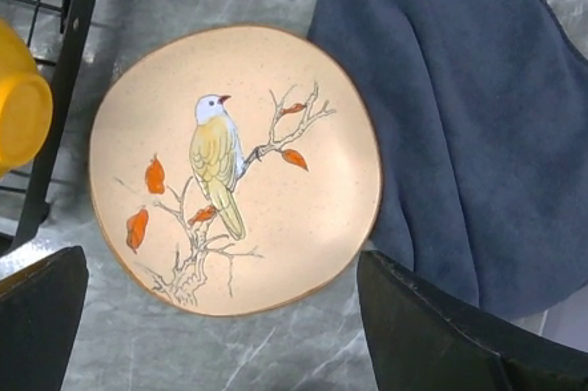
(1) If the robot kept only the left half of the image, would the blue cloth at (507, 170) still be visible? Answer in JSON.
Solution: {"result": "no"}
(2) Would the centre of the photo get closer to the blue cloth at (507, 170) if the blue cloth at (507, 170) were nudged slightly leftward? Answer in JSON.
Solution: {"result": "yes"}
